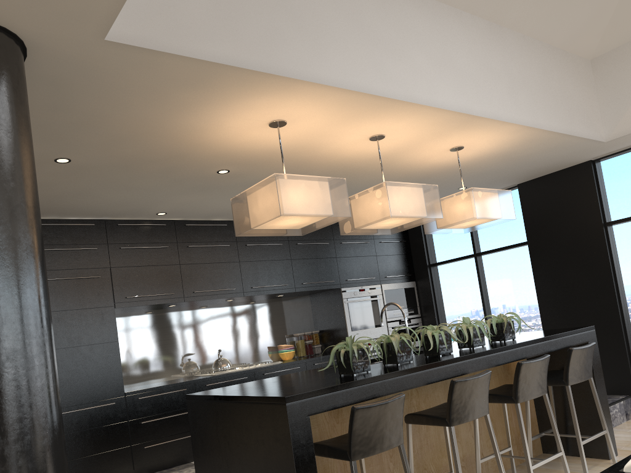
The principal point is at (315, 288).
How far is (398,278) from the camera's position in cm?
766

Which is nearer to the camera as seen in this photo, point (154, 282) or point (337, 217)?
point (337, 217)

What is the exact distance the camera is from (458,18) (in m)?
4.01

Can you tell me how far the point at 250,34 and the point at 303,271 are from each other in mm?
4017

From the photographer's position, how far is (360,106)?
11.4 feet

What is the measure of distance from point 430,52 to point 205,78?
1725mm

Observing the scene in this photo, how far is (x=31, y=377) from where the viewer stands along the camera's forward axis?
2050 mm

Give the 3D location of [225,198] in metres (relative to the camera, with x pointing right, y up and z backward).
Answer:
(-0.87, 0.87, -5.21)

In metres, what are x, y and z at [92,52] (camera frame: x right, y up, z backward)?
(-1.00, 1.06, -2.44)

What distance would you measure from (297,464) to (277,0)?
2.45 m

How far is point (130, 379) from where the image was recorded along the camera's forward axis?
592 centimetres

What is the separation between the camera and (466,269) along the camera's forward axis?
7.29 metres

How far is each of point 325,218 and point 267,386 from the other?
1.18 meters

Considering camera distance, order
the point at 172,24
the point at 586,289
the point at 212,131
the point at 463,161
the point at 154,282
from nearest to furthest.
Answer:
the point at 172,24, the point at 212,131, the point at 463,161, the point at 154,282, the point at 586,289

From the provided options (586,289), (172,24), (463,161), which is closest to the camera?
(172,24)

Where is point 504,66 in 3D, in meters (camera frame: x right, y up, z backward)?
(1.49, 1.75, -4.29)

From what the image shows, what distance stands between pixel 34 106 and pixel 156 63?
2.53ft

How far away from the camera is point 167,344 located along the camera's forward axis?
245 inches

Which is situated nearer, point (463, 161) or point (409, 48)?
point (409, 48)

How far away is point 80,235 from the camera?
5.16 meters

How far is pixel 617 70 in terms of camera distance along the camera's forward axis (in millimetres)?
5062

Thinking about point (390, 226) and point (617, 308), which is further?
point (617, 308)

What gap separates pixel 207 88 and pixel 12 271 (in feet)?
4.80
